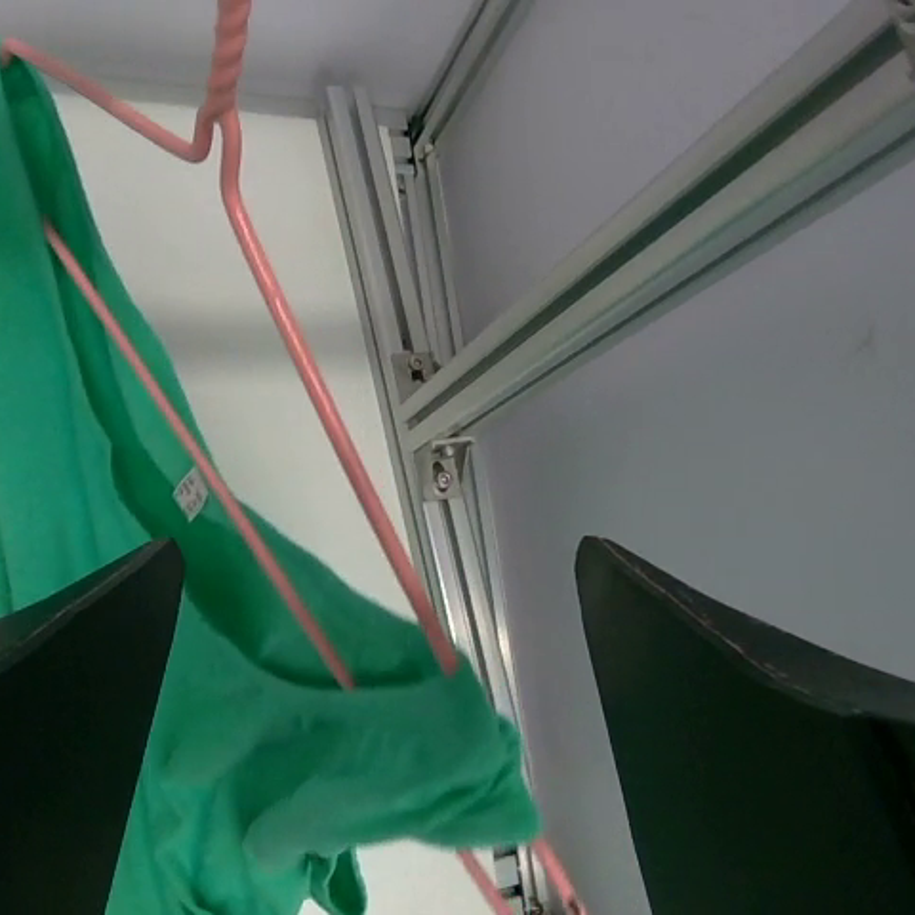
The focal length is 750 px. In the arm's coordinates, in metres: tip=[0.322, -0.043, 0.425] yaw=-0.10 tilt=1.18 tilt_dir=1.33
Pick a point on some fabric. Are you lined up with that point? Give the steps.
Fabric: at (250, 792)
Spot straight below the gripper: (272, 604)
Offset right in the picture: about 0.018 m (measured parallel to the ground, though from here the point appears left of the landing spot)
Offset up in the picture: about -0.079 m
Picture right, in the arm's axes = (cos(yaw), sin(yaw)) = (cos(-0.10), sin(-0.10)) = (0.995, -0.100)
Picture up, in the arm's axes = (-sin(yaw), cos(yaw)) = (0.100, 0.995)
Move = offset right * picture right + offset up * picture up = 0.018 * (0.995, -0.100) + (-0.079) * (0.100, 0.995) = (0.010, -0.080) m
Target = tip + move = (0.322, -0.043) + (0.010, -0.080) = (0.332, -0.123) m
Length of the move = sqrt(0.010^2 + (-0.080)^2) = 0.081 m
Lined up (within 0.02 m)? 0.081 >= 0.02, so no
